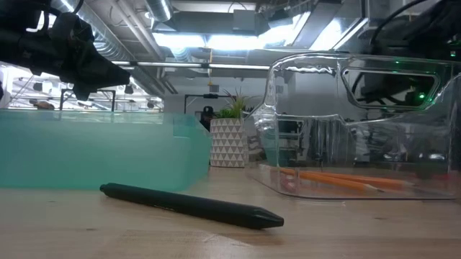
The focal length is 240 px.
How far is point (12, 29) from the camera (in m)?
0.358
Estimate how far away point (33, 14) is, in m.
0.373
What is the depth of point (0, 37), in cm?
34.7
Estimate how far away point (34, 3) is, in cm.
37.2
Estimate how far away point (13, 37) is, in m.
0.353
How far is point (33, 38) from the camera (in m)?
0.363
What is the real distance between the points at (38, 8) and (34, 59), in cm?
8.9
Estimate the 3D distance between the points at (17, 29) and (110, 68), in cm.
14.0
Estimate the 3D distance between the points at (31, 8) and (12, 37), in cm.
5.7
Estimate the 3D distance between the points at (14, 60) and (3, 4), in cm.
7.9
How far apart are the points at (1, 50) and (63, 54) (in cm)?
10.9
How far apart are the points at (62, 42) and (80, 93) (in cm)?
14.6
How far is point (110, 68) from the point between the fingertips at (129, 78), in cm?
3.6
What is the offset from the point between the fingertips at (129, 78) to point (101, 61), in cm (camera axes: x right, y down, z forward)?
-3.4, -2.3, -3.0
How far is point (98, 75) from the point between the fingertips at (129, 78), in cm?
5.2
